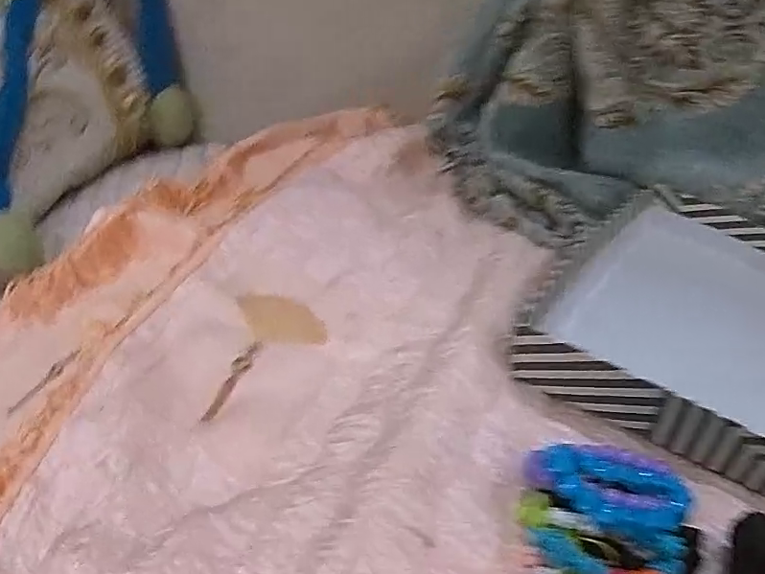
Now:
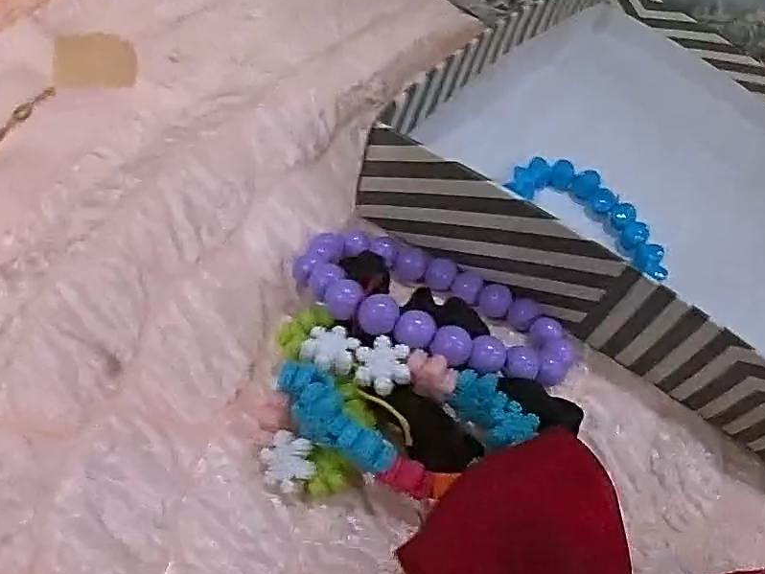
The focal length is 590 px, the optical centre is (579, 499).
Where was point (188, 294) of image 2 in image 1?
[451, 493]
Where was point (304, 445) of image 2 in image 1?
[556, 572]
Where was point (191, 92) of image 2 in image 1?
[378, 345]
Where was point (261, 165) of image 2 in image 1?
[466, 405]
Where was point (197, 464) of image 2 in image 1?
out of view
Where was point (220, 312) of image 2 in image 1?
[478, 504]
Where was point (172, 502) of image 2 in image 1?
out of view
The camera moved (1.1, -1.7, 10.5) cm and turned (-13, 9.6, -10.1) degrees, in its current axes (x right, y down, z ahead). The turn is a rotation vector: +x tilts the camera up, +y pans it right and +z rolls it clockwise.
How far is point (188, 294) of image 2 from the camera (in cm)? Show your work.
In image 1: (451, 493)
Lens distortion: too large to triangulate
Estimated depth ≈ 11.2 cm
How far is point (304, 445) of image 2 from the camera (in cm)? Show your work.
In image 1: (556, 572)
Lens distortion: too large to triangulate
Estimated depth ≈ 11.3 cm
